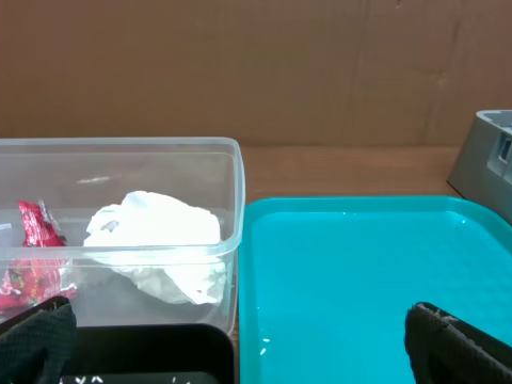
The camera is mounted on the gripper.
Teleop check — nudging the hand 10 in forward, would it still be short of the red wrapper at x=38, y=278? No.
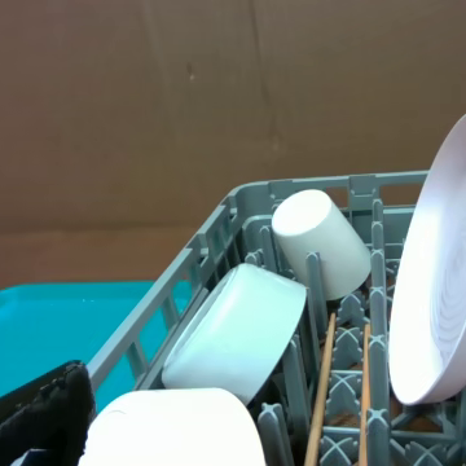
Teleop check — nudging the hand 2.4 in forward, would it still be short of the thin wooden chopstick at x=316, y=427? Yes.
